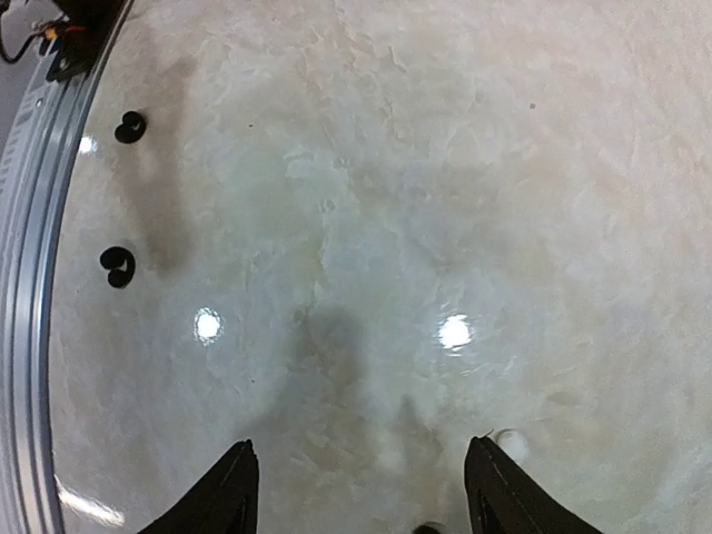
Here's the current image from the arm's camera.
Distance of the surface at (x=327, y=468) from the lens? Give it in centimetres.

Its depth is about 18.6 centimetres.

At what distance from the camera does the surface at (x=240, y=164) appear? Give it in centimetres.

Close to 22.7 centimetres.

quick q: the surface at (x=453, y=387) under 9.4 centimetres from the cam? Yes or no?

No

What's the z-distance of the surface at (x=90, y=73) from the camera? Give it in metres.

About 0.269 metres from the camera.

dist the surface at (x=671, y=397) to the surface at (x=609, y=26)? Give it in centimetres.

~29.0 centimetres

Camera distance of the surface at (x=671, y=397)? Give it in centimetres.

16.9 centimetres, roughly.

